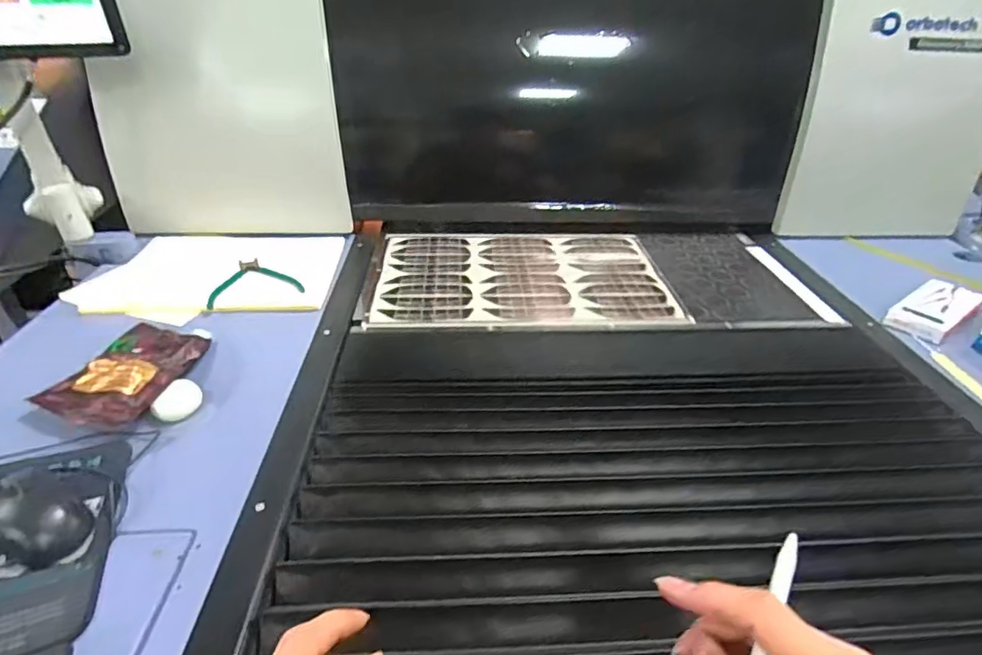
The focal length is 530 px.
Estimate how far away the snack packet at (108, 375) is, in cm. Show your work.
Edge pixels: (28, 400), (211, 339)
Actual span parallel to the image plane ~ 22.2 cm
Apparent span = sqrt((211 - 28)**2 + (400 - 339)**2) = 193 px
Depth = focal length * actual span / apparent span = 530 * 22.2 / 193 = 61.0 cm
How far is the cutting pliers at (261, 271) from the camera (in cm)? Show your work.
Edge pixels: (205, 306), (304, 286)
Actual span parallel to the image plane ~ 15.1 cm
Apparent span = sqrt((304 - 205)**2 + (306 - 286)**2) = 101 px
Depth = focal length * actual span / apparent span = 530 * 15.1 / 101 = 79.2 cm
